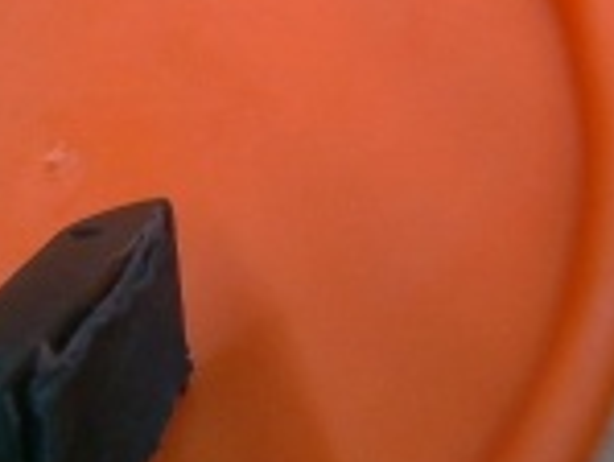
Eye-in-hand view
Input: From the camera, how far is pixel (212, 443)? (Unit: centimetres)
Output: roughly 9.6 centimetres
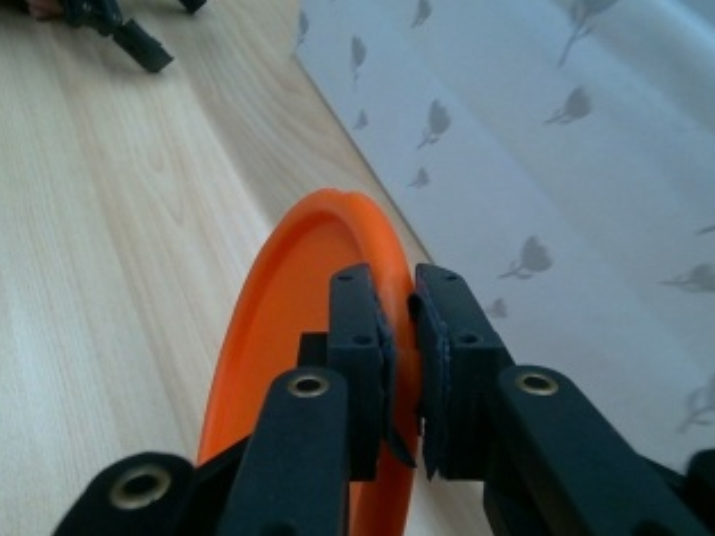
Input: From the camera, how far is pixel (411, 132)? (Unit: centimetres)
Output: roughly 30.6 centimetres
